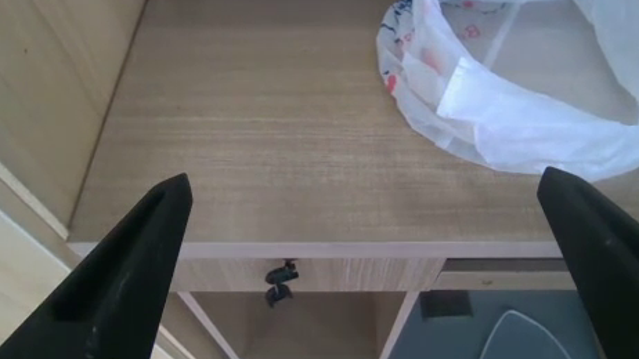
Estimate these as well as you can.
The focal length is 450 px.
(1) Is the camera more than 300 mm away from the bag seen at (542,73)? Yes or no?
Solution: yes
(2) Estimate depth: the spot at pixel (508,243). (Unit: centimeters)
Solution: 34.9 cm
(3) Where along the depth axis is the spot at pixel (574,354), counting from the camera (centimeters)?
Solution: 95.8 cm
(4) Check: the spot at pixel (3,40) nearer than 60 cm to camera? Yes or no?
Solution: yes
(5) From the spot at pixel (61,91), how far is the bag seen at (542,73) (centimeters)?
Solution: 43.8 cm
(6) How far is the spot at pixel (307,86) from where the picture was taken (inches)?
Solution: 17.6 in
